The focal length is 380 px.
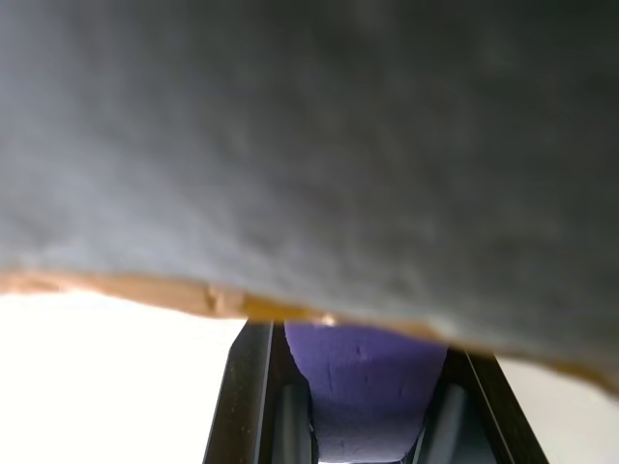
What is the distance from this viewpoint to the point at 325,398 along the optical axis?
7.2 centimetres

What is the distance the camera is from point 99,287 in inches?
2.80

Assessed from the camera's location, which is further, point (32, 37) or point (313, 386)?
point (313, 386)

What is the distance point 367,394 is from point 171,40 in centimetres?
6.1

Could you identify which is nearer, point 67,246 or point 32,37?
point 32,37

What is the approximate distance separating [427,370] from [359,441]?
21 mm

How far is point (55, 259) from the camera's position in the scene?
0.212 ft

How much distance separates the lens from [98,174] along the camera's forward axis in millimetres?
50

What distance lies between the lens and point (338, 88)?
0.130 ft

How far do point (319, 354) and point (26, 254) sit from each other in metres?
0.052

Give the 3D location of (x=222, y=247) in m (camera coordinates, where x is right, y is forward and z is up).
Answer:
(-0.012, 0.052, -0.002)

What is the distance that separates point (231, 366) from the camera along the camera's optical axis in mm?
66

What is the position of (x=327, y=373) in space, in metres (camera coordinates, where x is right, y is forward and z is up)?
(0.003, 0.067, -0.025)

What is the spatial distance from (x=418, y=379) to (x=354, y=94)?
0.046 meters

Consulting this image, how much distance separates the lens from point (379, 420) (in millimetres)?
67

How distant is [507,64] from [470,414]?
0.054 m

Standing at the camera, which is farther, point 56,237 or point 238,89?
point 56,237

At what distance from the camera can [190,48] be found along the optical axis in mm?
40

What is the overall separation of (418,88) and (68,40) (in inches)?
1.51

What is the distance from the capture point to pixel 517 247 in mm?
42

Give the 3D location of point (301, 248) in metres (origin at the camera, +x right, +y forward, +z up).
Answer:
(-0.001, 0.049, -0.002)
